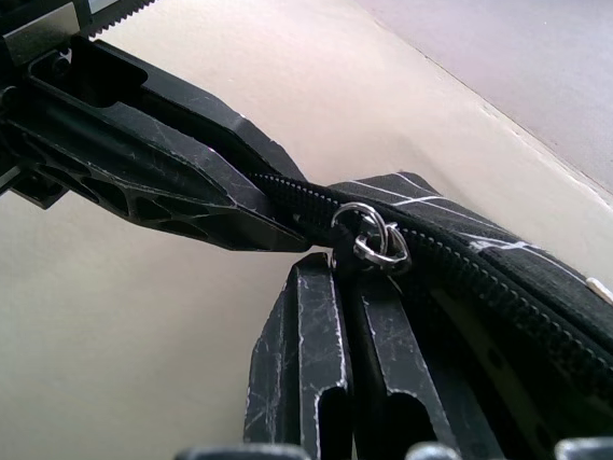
<question>Depth-wise, the spot at pixel (161, 177) or the spot at pixel (541, 145): which comes first? Use a full sentence.</question>
<answer>Of the spot at pixel (161, 177) and the spot at pixel (541, 145), the shallower in depth is the spot at pixel (161, 177).</answer>
<question>Depth-wise, the spot at pixel (97, 31) or the spot at pixel (450, 82): which comes first? Use a full sentence.</question>
<answer>Of the spot at pixel (97, 31) and the spot at pixel (450, 82), the shallower in depth is the spot at pixel (97, 31).</answer>
<question>What distance is the spot at pixel (398, 219) from the camera at? Answer in cm. Use a full sentence.</question>
<answer>Looking through the camera, the spot at pixel (398, 219) is about 7.9 cm away.</answer>
<question>What's the z-distance of the spot at pixel (420, 284) from the camera? Answer in cm. Use a full sentence.</question>
<answer>The spot at pixel (420, 284) lies at roughly 7.6 cm from the camera.</answer>
